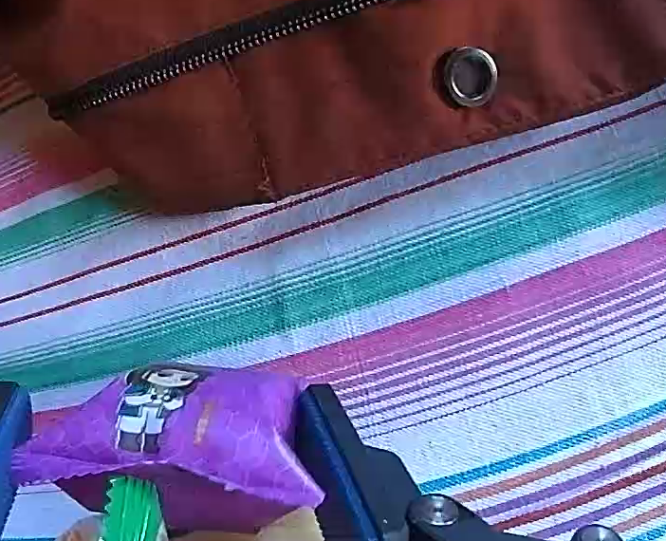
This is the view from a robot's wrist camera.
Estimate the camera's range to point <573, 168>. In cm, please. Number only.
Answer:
14.0
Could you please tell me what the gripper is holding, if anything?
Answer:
A purple snack packet
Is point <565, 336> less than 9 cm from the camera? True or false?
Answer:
false
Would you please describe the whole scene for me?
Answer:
A striped cloth in white, green, pink, blue and other colours covers the surface. A reddish-brown fabric item with a dark zipper and a metal eyelet lies across the top of the view. At the bottom, a shiny purple packet with a cartoon figure sits between the gripper's jaws, with a green wrapper close by.
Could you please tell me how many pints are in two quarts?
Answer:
Four pints
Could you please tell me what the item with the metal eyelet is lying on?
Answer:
A striped cloth
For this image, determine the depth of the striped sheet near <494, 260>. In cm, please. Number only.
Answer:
14.0
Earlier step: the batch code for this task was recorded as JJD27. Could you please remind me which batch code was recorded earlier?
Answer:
JJD27
